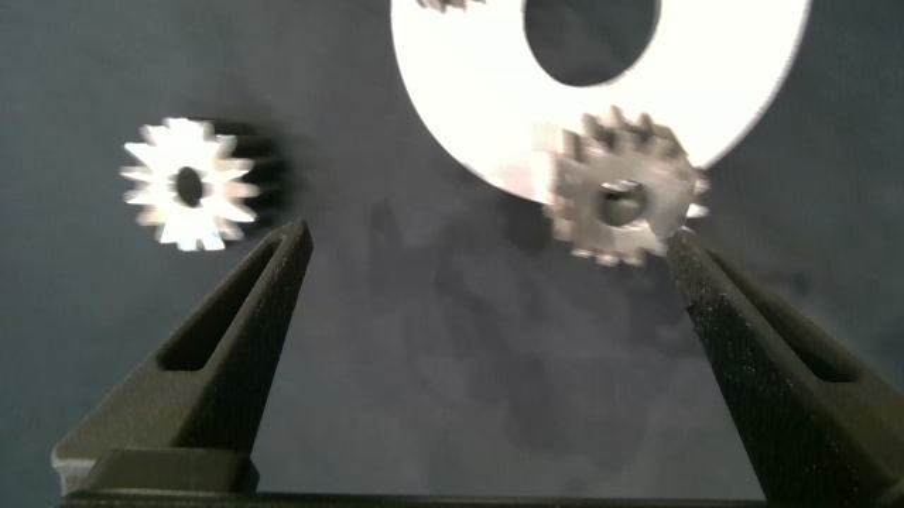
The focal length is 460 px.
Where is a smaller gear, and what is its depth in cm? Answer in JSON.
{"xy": [626, 185], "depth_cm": 14.4}
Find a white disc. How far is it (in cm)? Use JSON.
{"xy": [704, 76], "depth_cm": 16.4}
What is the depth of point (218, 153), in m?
0.166
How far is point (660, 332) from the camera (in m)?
0.194
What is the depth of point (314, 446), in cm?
23.0
